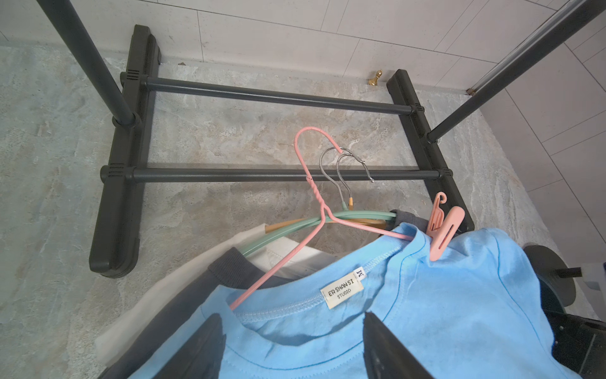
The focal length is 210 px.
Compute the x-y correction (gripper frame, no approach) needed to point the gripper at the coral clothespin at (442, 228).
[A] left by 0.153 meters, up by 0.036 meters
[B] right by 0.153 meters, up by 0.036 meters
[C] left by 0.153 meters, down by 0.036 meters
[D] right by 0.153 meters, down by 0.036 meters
[D] right by 0.153 meters, down by 0.036 meters

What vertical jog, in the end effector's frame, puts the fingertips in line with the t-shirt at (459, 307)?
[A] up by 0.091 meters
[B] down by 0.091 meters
[B] down by 0.091 meters

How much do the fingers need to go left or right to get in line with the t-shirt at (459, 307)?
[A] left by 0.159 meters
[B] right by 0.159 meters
[B] right by 0.159 meters

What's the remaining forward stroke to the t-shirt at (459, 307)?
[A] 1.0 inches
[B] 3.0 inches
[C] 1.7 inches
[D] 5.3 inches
[B] 3.0 inches

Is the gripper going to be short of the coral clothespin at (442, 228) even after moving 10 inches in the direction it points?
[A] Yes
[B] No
[B] No

